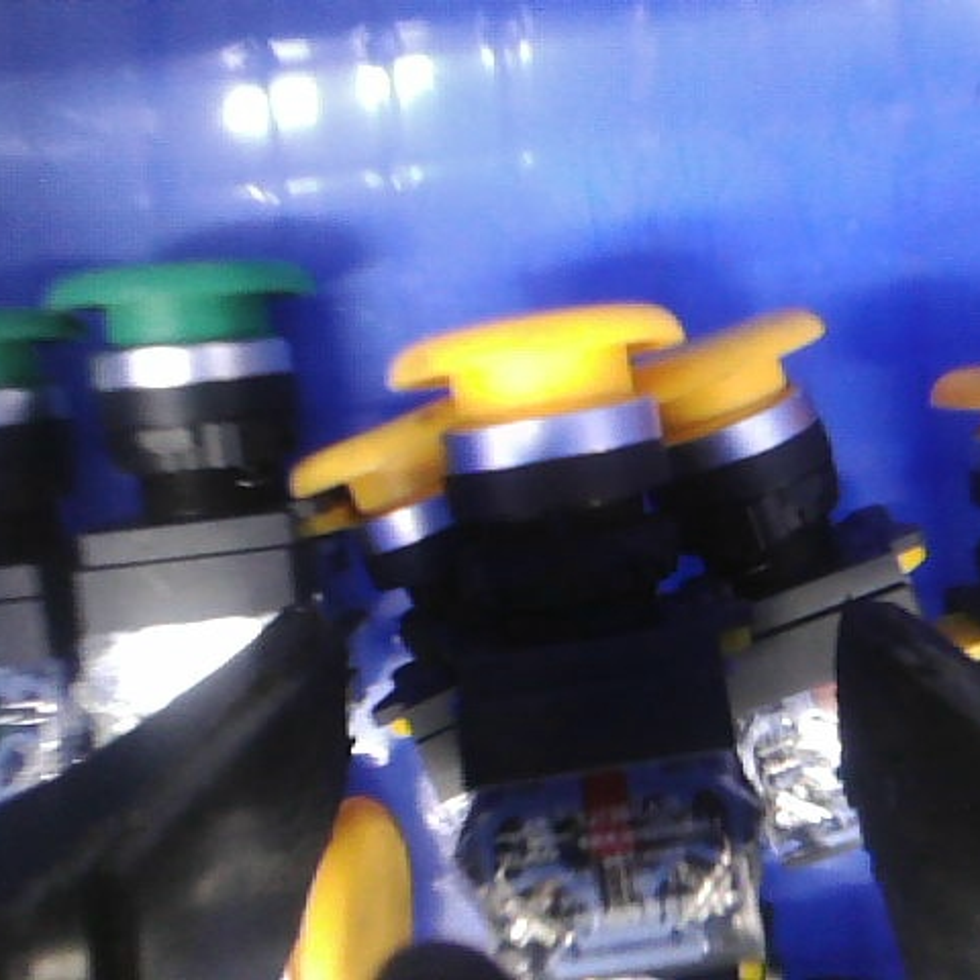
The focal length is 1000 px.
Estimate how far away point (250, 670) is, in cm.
9.6
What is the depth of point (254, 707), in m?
0.089
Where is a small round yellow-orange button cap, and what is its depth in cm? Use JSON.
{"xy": [552, 362], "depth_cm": 12.0}
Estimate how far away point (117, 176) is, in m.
0.173
